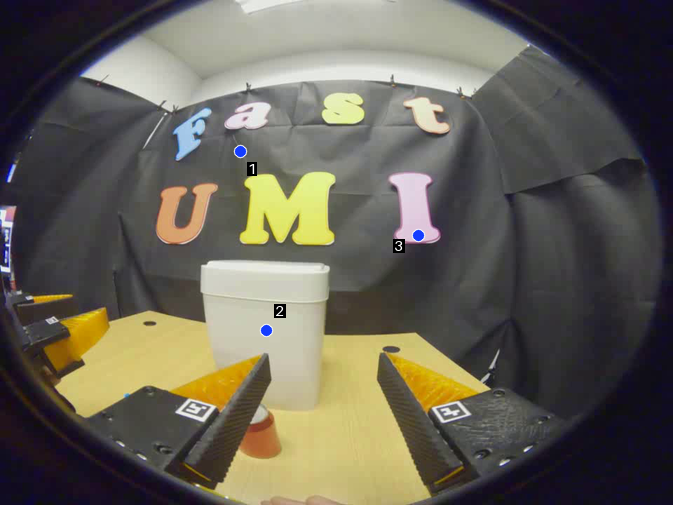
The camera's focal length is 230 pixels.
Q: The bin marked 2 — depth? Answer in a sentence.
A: From where the picture was taken, the bin marked 2 is about 0.295 m away.
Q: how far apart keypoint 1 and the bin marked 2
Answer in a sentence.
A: The bin marked 2 lies at a distance from keypoint 1 of about 0.893 m.
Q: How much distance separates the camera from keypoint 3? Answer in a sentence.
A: From the lens, keypoint 3 is about 0.745 m away.
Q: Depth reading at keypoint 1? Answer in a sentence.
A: The picture puts keypoint 1 at a depth of 0.834 m.
